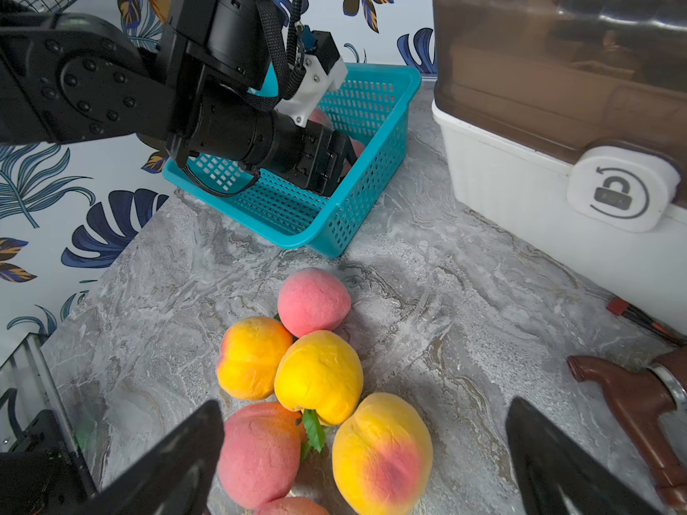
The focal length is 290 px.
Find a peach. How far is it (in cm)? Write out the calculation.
Position in the image: (381, 449)
Endpoints: (332, 453), (432, 453)
Apparent size = 432 - 332 = 100 px
Real size ≈ 7.6 cm
Depth = focal length × real size / apparent size = 290 × 7.6 / 100 = 22.0 cm
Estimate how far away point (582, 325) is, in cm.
26.3
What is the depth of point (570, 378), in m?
0.25
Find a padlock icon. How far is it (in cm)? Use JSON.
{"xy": [608, 195], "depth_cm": 17.4}
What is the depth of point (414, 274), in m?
0.34
